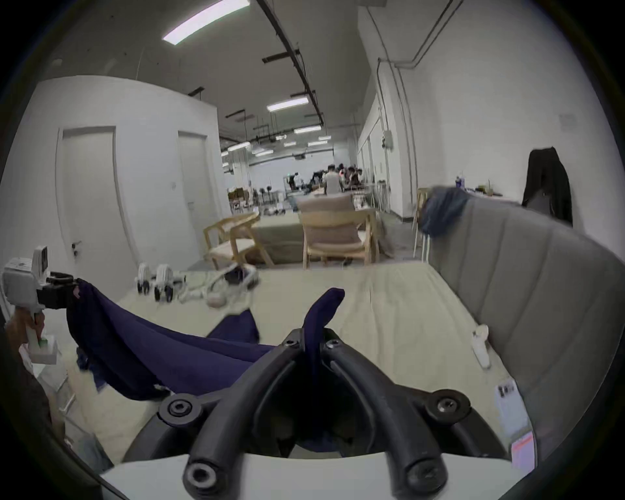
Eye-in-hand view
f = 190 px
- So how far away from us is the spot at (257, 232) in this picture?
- 2.09 m
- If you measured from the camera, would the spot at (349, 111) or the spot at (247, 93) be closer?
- the spot at (247, 93)
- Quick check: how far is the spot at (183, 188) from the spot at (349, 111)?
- 7.43 m
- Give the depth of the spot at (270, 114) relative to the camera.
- 7.19 m
